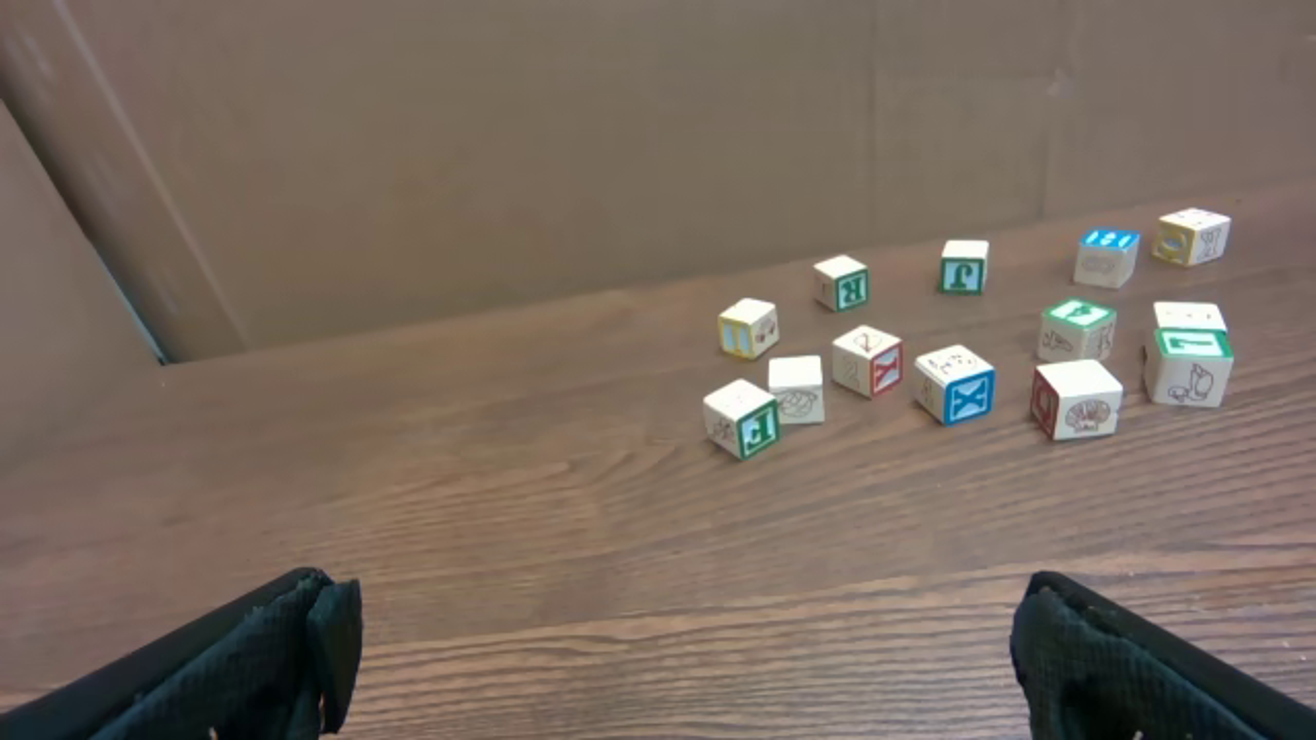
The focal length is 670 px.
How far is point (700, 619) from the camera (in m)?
0.29
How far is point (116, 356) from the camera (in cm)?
66.8
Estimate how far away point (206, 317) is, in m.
0.71
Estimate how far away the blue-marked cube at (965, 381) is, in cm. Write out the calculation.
True size ≈ 4.2 cm
Endpoints: (915, 394), (993, 375)
Size in pixels = √((993 − 915)² + (394 − 375)²) = 80 px
Distance = focal length × true size ÷ size in pixels = 670 × 4.2 ÷ 80 = 35.2 cm
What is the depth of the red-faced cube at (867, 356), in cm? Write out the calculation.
True size ≈ 4.2 cm
Endpoints: (867, 327), (867, 395)
Size in pixels = 395 − 327 = 68 px
Distance = focal length × true size ÷ size in pixels = 670 × 4.2 ÷ 68 = 41.4 cm
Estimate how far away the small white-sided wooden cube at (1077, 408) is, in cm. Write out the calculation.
True size ≈ 4.0 cm
Endpoints: (1077, 360), (1077, 436)
Size in pixels = 436 − 360 = 76 px
Distance = focal length × true size ÷ size in pixels = 670 × 4.0 ÷ 76 = 35.3 cm
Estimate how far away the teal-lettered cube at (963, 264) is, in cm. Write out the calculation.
True size ≈ 3.8 cm
Endpoints: (962, 292), (965, 240)
Size in pixels = √((965 − 962)² + (292 − 240)²) = 52 px
Distance = focal length × true size ÷ size in pixels = 670 × 3.8 ÷ 52 = 49.0 cm
